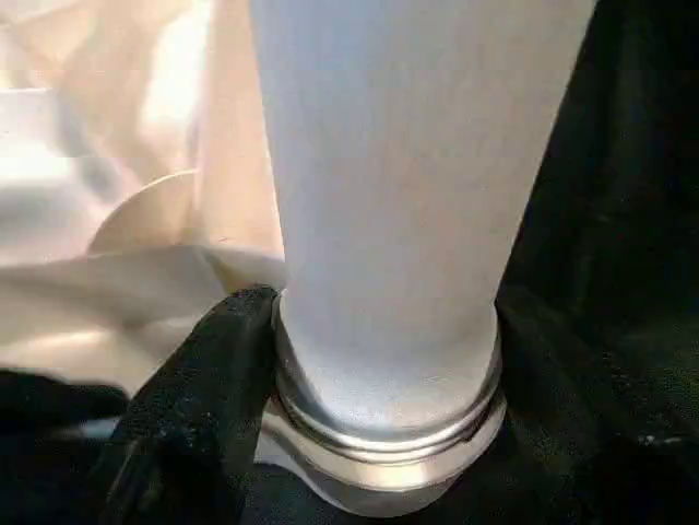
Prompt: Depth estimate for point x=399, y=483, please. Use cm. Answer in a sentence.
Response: Measured from the camera, point x=399, y=483 is 8.1 cm away.

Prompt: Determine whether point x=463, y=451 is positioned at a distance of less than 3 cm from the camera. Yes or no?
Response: no

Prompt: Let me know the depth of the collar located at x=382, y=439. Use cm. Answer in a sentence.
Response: The estimated depth of the collar located at x=382, y=439 from the camera is 7.9 cm.

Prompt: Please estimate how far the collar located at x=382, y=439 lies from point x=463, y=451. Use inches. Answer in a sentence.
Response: The distance of the collar located at x=382, y=439 from point x=463, y=451 is about 0.7 in.

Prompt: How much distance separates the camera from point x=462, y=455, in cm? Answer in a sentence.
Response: Looking through the camera, point x=462, y=455 is about 8.3 cm away.

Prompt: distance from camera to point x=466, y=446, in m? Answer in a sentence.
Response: From the lens, point x=466, y=446 is about 0.083 m away.

